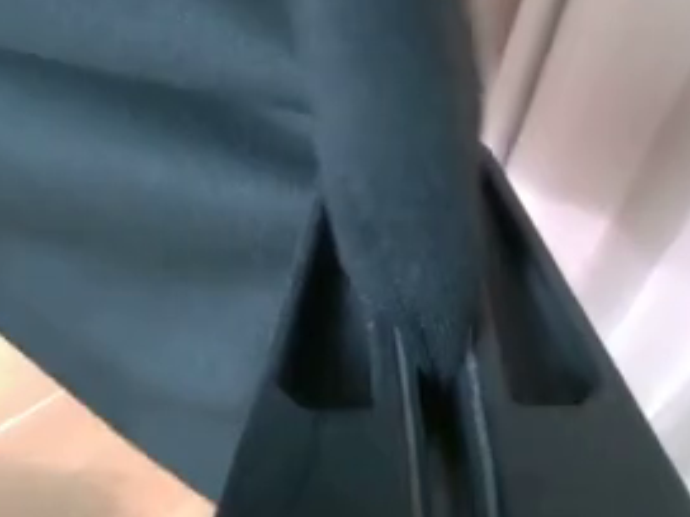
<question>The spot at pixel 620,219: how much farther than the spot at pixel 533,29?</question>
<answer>169 millimeters</answer>
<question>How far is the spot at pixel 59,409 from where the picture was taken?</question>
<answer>1212 millimeters</answer>
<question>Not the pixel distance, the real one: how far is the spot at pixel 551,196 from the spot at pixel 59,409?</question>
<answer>764 millimeters</answer>
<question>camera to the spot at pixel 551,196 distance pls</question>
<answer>1032 millimeters</answer>
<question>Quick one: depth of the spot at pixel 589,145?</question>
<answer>943 millimeters</answer>
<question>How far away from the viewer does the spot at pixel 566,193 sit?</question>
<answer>1022 millimeters</answer>
